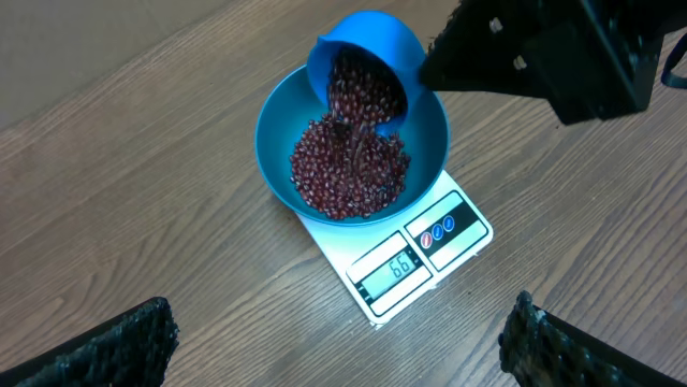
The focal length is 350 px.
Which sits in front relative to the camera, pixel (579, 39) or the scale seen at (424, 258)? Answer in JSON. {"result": "pixel (579, 39)"}
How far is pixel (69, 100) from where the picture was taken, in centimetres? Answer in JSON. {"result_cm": 46.4}
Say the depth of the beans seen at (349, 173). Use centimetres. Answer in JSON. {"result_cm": 33.5}
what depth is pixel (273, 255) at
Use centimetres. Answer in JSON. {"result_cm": 37.0}
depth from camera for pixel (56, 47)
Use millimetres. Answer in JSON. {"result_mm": 421}
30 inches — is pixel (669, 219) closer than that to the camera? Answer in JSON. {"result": true}
